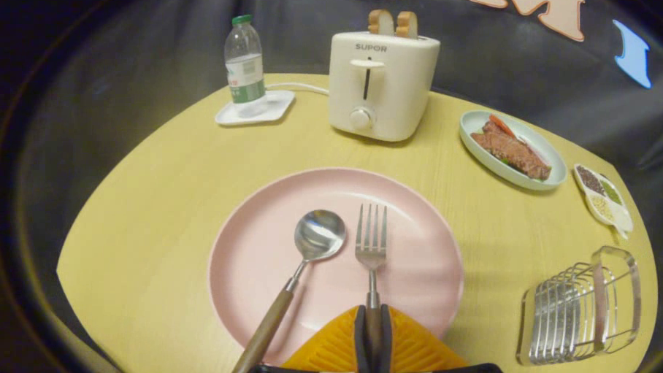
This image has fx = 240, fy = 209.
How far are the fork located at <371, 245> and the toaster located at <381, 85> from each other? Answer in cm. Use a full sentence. From the fork located at <371, 245> to the toaster located at <381, 85> it is 21.3 cm.
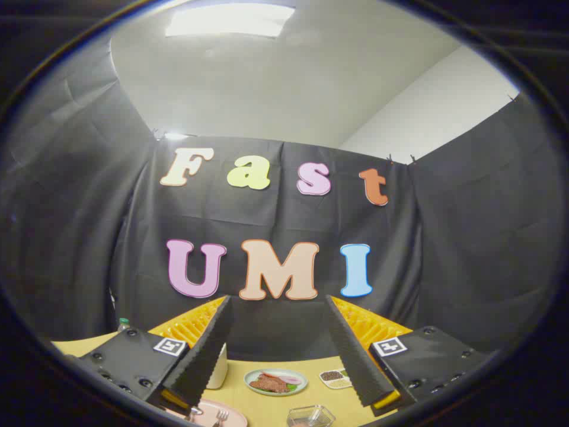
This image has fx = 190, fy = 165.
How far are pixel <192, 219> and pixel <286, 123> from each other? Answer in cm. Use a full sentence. From pixel <192, 219> to pixel <286, 123> it is 187.1 cm.
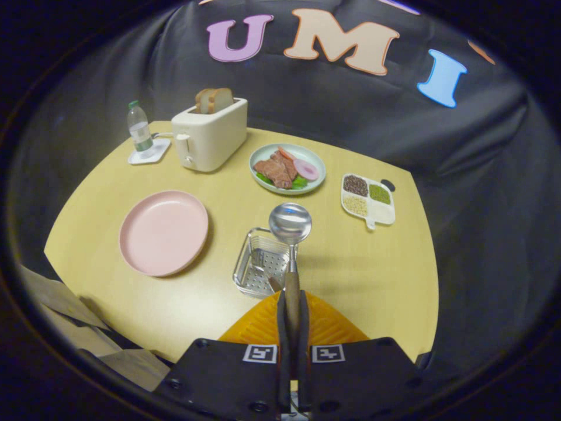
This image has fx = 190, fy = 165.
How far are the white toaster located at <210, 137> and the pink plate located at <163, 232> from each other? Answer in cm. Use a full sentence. From the white toaster located at <210, 137> to the pink plate located at <163, 232> it is 26.0 cm.
